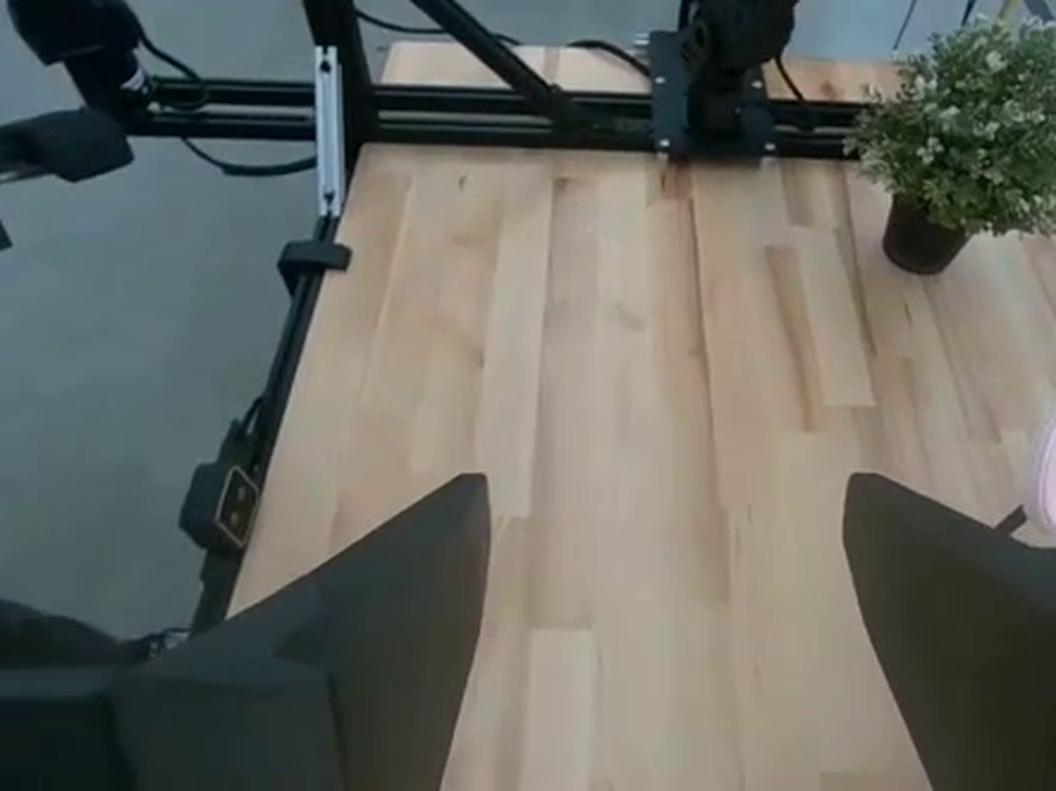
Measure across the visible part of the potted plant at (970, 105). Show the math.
Actual span ≈ 15.9 cm
Opposite edges: (944, 37), (1018, 231)
Span in the image = √((1018 − 944)² + (231 − 37)²) = 208 px
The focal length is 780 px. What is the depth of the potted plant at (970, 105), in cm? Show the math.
Depth = focal length × actual span ÷ span in the image = 780 × 15.9 ÷ 208 = 59.6 cm
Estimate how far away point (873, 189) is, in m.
0.791
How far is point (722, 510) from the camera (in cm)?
57.0
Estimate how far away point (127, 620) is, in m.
1.338
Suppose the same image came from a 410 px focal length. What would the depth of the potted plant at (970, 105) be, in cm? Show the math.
Depth = focal length × actual span ÷ span in the image = 410 × 15.9 ÷ 208 = 31.3 cm
